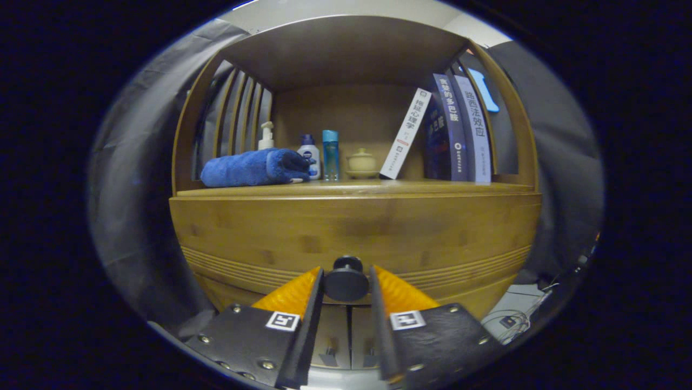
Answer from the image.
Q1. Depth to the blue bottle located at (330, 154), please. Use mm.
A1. around 415 mm

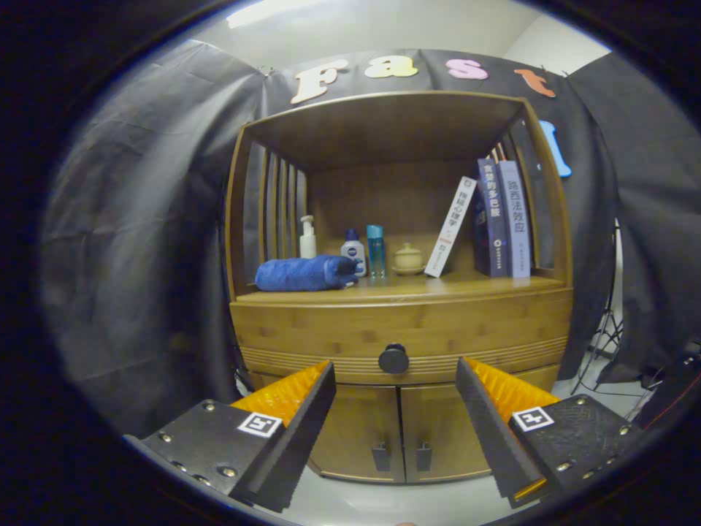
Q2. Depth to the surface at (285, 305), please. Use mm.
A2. around 333 mm

